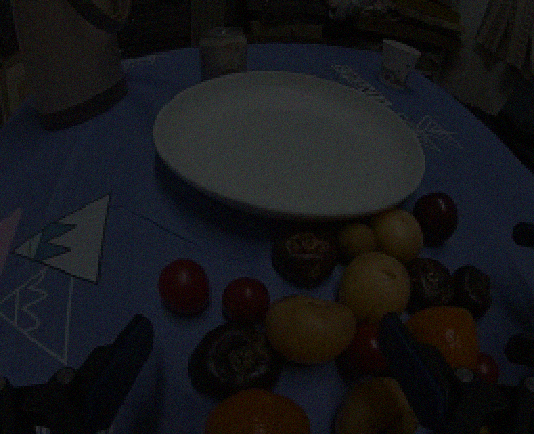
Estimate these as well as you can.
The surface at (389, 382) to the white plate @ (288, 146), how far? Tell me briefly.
Roughly 21.9 centimeters.

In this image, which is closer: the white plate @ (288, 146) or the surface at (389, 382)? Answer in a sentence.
That's the surface at (389, 382).

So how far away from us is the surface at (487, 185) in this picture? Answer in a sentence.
The camera is 27.0 centimeters from the surface at (487, 185).

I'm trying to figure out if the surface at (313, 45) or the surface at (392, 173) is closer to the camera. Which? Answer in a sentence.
The surface at (392, 173) sits closer.

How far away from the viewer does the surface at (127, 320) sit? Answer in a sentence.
I'd estimate 15.0 centimeters.

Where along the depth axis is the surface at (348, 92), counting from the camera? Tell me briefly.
Depth: 31.8 centimeters.

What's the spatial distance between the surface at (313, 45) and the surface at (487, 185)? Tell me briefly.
50.4 centimeters

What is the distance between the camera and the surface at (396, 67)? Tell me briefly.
About 40.5 centimeters.

